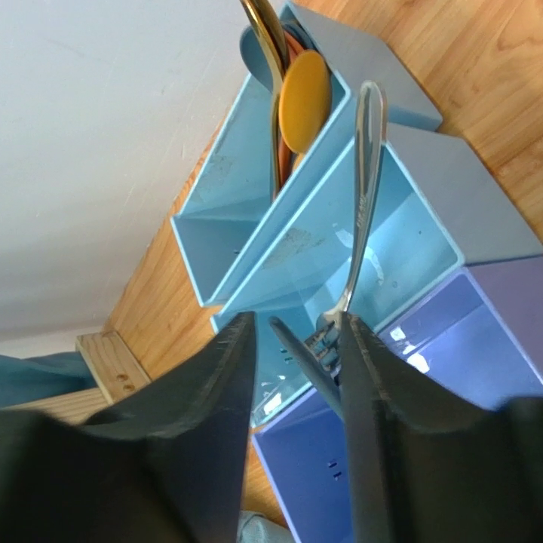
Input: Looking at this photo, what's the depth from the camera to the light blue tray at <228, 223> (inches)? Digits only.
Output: 14.2
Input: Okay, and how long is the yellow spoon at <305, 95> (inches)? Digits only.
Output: 1.7
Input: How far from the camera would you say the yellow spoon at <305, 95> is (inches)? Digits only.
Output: 8.2
